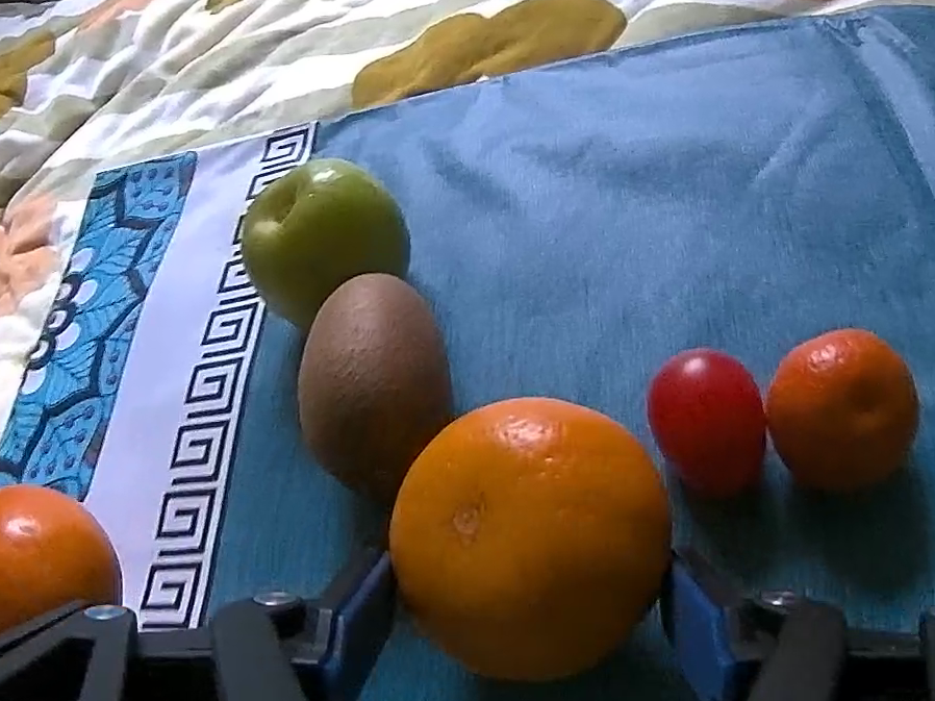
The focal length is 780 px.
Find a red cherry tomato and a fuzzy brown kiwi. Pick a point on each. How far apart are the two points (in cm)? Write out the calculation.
Red cherry tomato: pixel (707, 417), depth ≈ 17.5 cm
Fuzzy brown kiwi: pixel (374, 396), depth ≈ 18.8 cm
Difference across the image ≈ 7.9 cm
Depth difference = 18.8 - 17.5 = 1.3 cm
Distance = √(difference across the image² + depth difference²) = √(7.9² + 1.3²) = 8.0 cm
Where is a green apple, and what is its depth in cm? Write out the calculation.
Pixel: (325, 240)
Edge pixels: (250, 279), (393, 196)
Apparent size = √((393 - 250)² + (279 - 196)²) = 165 px
Real size ≈ 5.1 cm
Distance from the camera = focal length × real size / apparent size = 780 × 5.1 / 165 = 24.1 cm
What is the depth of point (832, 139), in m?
0.24
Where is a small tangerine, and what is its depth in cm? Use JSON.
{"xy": [842, 406], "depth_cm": 16.1}
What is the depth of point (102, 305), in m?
0.30
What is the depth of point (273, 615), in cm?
9.9
